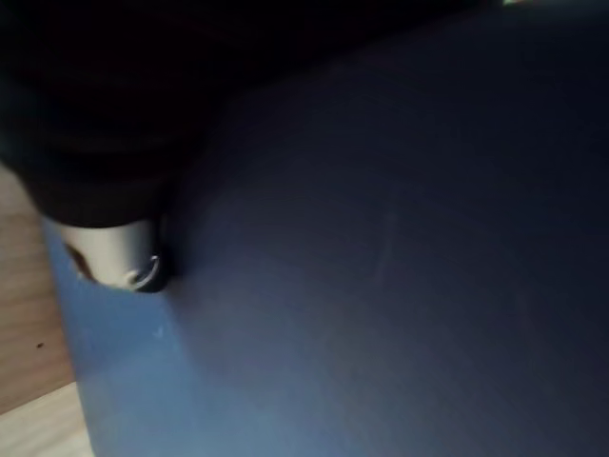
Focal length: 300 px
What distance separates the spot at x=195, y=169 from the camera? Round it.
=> approx. 8 centimeters
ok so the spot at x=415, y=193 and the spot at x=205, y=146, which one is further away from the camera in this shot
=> the spot at x=205, y=146
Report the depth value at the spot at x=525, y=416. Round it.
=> approx. 4 centimeters
